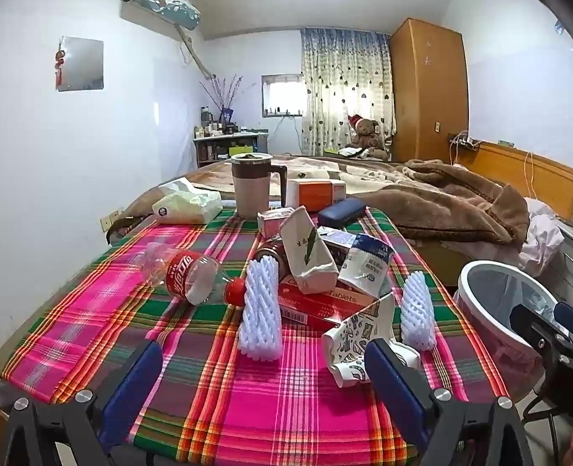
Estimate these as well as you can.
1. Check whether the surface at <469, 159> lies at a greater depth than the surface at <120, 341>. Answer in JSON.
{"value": true}
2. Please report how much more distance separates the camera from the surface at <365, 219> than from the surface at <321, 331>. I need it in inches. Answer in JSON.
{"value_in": 12.3}
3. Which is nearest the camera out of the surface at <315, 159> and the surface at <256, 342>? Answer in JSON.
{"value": "surface at <256, 342>"}
